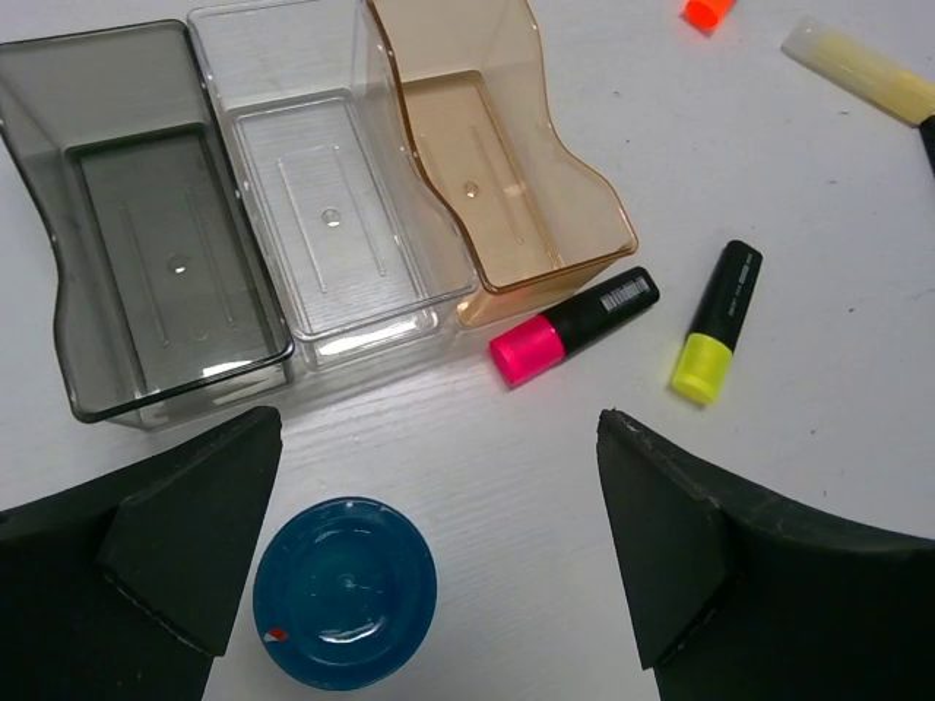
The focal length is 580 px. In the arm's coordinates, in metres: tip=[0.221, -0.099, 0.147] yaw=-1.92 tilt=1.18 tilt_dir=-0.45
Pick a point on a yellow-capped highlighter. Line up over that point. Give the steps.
Yellow-capped highlighter: pixel (706, 358)
Going straight down, the gripper lands at: (380, 467)
Gap right in the picture ≈ 0.175 m
Gap up in the picture ≈ 0.060 m
Picture right, in the arm's axes = (cos(yaw), sin(yaw)) = (cos(-1.92), sin(-1.92)) = (-0.342, -0.940)
Picture up, in the arm's axes = (-sin(yaw), cos(yaw)) = (0.940, -0.342)
Move = gap right · picture right + gap up · picture up = 0.175 · (-0.342, -0.940) + 0.060 · (0.940, -0.342) = (-0.003, -0.185) m
New position = tip + move = (0.221, -0.099) + (-0.003, -0.185) = (0.218, -0.284) m
Length of the move = √((-0.003)² + (-0.185)²) = 0.185 m
Lined up to begin with (within 0.02 m)? 0.185 ≥ 0.02, so no
